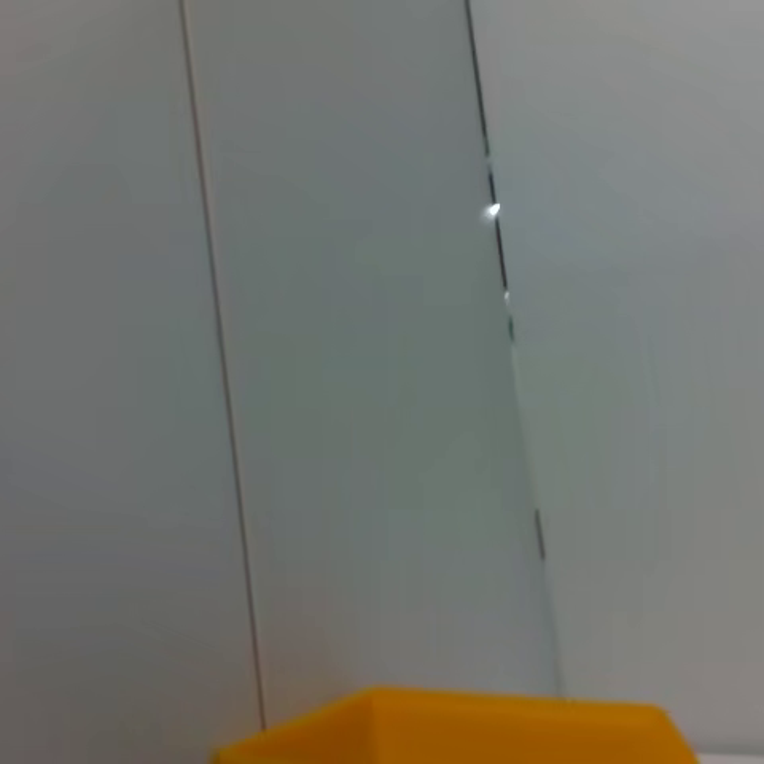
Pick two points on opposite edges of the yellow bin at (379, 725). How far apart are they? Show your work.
Real span: about 20.3 cm
Edges: (279, 726), (674, 726)
Span in pixels = 674 - 279 = 395 px
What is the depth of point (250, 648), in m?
0.534
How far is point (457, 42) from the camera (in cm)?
87.8
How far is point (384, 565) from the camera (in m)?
0.654
